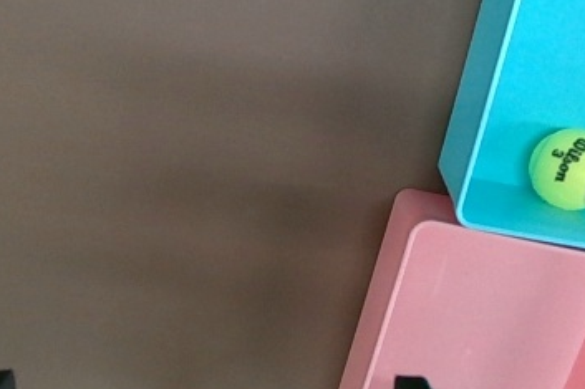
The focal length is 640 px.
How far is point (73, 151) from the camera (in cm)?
58.2
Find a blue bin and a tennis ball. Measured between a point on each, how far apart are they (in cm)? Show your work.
Blue bin: pixel (496, 40), depth ≈ 47.3 cm
Tennis ball: pixel (575, 168), depth ≈ 51.6 cm
Difference across the image ≈ 12.5 cm
Depth difference = 51.6 − 47.3 = 4.3 cm
Total distance = √(difference across the image² + depth difference²) = √(12.5² + 4.3²) = 13.2 cm
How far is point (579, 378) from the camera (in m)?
0.62
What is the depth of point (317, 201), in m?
0.59
